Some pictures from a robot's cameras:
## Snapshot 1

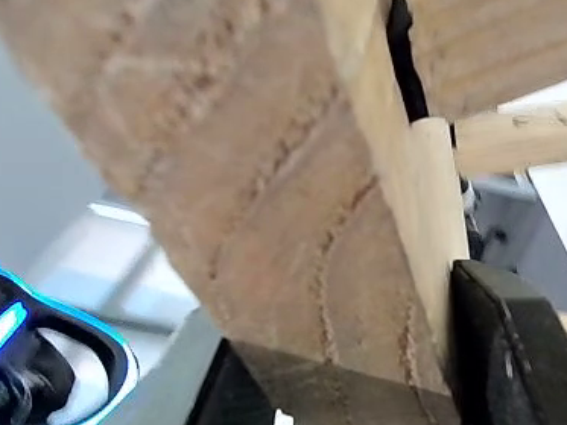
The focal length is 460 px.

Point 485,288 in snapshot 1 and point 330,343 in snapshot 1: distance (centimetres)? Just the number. 2.8
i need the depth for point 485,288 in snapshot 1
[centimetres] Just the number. 7.0
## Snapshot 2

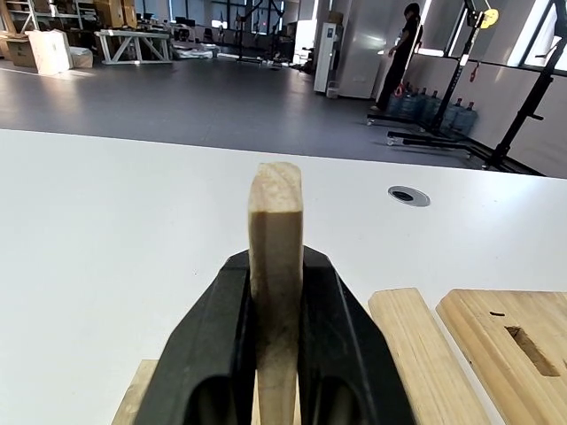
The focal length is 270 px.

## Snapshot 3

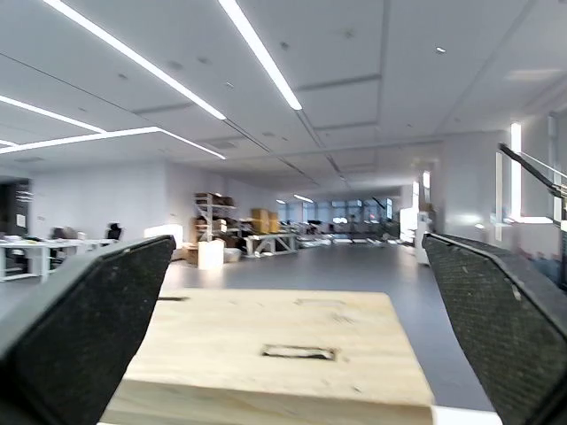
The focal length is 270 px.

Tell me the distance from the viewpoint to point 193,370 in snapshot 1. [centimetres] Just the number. 6.3
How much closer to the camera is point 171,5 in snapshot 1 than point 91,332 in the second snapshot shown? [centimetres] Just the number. 13.1
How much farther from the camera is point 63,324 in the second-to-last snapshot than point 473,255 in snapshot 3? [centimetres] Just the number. 11.1
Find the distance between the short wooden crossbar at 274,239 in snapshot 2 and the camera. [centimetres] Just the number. 6.1
